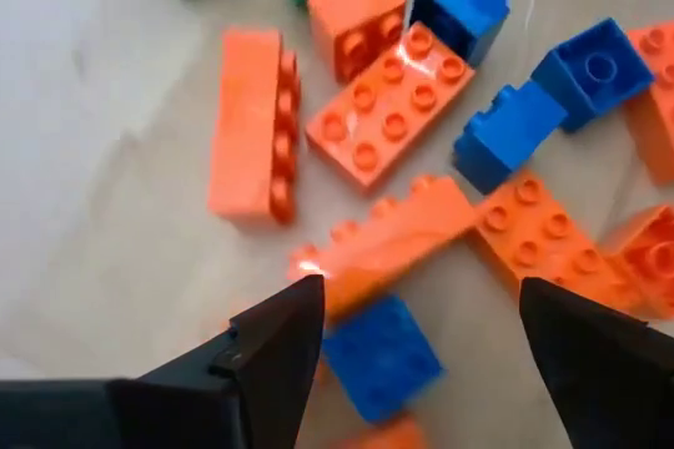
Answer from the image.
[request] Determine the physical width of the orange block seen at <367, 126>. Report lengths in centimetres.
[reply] ~3.2 cm
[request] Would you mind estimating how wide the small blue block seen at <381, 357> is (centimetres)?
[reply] ~3.2 cm
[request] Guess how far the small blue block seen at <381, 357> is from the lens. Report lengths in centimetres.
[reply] ~13.6 cm
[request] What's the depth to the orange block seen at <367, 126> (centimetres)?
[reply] ~15.1 cm
